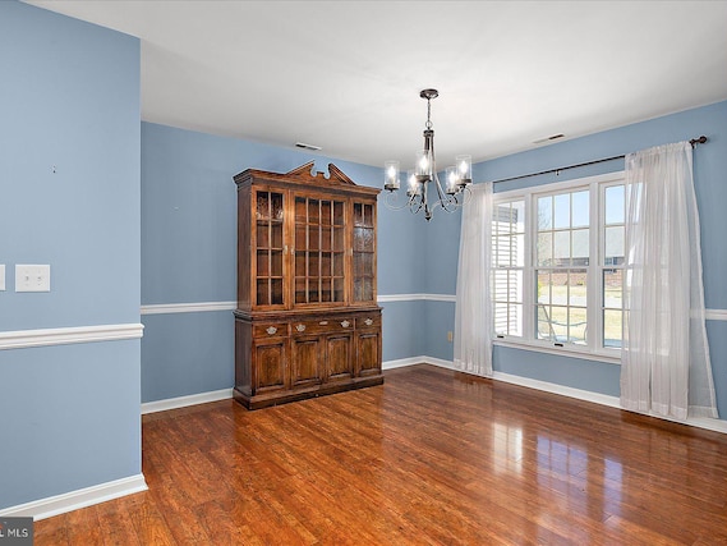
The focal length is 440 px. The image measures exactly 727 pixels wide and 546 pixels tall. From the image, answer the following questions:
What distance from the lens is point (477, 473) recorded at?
9.28 ft

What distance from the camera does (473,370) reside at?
538 centimetres

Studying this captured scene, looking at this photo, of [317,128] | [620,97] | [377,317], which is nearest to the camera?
[620,97]

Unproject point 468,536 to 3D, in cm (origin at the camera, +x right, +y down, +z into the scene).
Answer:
(51, 130, 216)

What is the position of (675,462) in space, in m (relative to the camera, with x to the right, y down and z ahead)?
(2.12, 1.29, 3.02)

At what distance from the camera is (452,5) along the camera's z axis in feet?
7.48

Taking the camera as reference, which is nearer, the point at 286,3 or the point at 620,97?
the point at 286,3

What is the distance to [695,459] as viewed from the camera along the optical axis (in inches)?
120

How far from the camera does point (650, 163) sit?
3.90 metres

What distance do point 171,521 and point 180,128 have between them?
3371mm

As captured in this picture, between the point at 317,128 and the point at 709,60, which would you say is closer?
the point at 709,60

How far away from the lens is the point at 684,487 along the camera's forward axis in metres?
2.66

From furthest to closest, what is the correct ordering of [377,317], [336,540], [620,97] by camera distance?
1. [377,317]
2. [620,97]
3. [336,540]

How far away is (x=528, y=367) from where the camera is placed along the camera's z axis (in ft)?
16.1

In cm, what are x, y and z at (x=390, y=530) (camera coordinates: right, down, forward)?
(13, 130, 221)

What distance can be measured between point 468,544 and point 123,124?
2911 millimetres

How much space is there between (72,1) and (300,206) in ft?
8.50

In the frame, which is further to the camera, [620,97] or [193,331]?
[193,331]

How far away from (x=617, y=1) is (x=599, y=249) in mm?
2598

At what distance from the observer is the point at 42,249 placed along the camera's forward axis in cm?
227

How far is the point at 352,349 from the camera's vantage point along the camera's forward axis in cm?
481

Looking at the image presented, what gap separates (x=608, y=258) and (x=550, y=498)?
261cm

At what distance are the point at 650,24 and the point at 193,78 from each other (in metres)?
2.90
